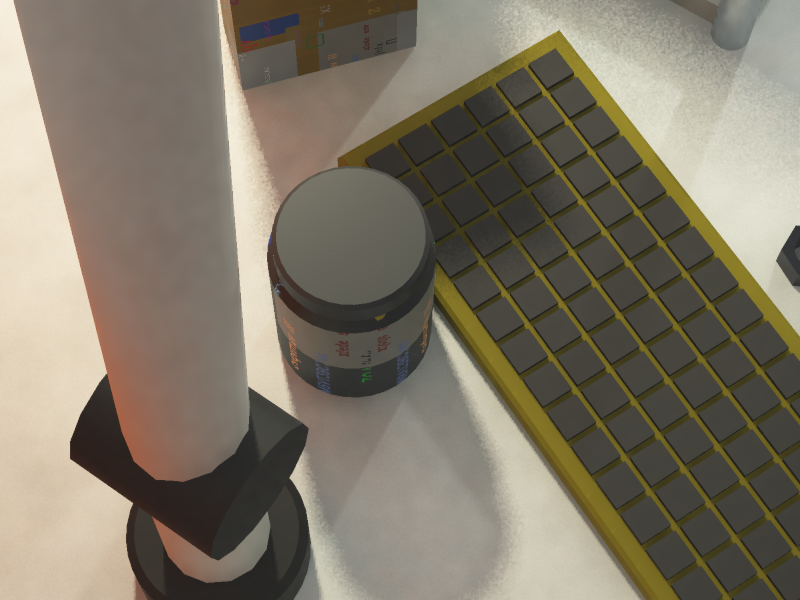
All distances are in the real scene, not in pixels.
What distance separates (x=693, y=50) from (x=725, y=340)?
16.2cm

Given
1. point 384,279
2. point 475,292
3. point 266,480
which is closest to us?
point 266,480

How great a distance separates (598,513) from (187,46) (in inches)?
18.03

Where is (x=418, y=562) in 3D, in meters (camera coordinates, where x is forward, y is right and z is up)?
(0.842, 0.008, -0.117)

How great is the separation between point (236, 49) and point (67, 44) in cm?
48.4

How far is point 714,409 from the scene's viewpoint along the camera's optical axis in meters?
0.852

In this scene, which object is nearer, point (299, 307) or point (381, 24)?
point (299, 307)

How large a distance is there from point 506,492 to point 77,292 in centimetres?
22.3

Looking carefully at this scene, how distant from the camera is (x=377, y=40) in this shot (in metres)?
0.924

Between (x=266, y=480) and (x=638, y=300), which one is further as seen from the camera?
(x=638, y=300)

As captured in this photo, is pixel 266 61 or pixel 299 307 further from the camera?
pixel 266 61

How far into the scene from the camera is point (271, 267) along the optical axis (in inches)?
31.46

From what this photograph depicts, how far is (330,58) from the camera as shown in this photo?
0.927 metres

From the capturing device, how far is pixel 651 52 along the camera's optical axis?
94.1cm

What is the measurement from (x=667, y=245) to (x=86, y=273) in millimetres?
407

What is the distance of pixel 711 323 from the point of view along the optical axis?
0.868 meters

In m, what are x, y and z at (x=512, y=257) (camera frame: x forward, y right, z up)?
(0.880, 0.053, 0.020)

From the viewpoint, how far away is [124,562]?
2.757 feet

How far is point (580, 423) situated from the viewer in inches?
33.43

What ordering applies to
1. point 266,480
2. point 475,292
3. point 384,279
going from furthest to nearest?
point 475,292, point 384,279, point 266,480

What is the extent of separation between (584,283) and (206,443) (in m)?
0.286

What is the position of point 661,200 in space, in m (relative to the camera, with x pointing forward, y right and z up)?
(0.895, 0.124, 0.047)

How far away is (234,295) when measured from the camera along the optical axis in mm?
566
